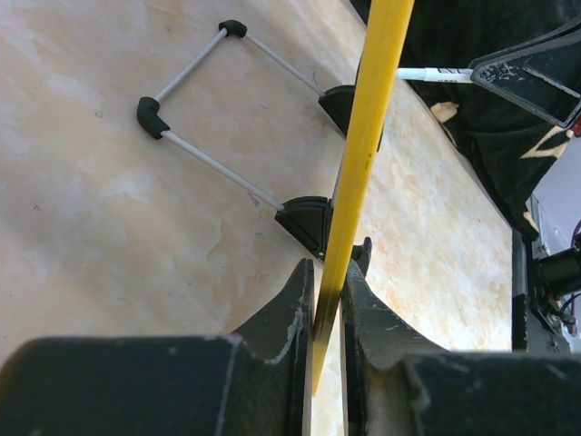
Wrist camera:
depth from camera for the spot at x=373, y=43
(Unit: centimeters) about 7.4 cm
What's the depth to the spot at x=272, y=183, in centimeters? about 27.8 cm
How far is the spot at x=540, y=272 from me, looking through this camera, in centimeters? about 55.2 cm
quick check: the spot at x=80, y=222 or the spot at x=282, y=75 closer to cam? the spot at x=80, y=222
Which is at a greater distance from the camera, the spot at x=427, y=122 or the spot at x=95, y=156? the spot at x=427, y=122
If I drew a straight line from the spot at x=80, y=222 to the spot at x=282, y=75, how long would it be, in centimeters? about 22.6 cm
